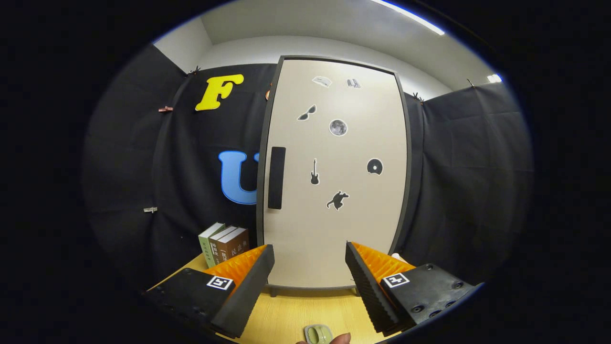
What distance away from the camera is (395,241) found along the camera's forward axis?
35.6cm

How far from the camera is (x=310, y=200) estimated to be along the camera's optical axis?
0.33 m

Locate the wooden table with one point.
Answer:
[287, 319]

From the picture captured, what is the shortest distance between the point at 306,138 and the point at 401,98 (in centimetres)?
31.4

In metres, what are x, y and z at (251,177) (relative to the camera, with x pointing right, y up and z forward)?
(-0.281, 0.007, 0.730)

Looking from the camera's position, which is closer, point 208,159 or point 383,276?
point 383,276

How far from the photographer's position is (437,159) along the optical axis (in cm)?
74.1

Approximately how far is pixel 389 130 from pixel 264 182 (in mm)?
328

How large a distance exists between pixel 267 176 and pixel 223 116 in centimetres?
63.6

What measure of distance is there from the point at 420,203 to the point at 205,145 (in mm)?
1383

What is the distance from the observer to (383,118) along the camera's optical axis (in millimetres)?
335

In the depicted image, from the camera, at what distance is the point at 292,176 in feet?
1.08

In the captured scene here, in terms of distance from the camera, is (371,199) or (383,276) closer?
(383,276)

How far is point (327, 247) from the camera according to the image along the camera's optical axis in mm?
343

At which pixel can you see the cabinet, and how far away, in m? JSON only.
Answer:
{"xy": [333, 267], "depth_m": 0.349}

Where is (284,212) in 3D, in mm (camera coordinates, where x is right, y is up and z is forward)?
(-54, -85, 331)

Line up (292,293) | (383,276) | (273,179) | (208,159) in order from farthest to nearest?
(208,159), (292,293), (273,179), (383,276)

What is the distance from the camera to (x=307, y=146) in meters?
0.33

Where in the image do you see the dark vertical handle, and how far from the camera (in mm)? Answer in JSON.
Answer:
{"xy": [277, 177], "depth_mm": 312}

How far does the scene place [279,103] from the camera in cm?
31.6
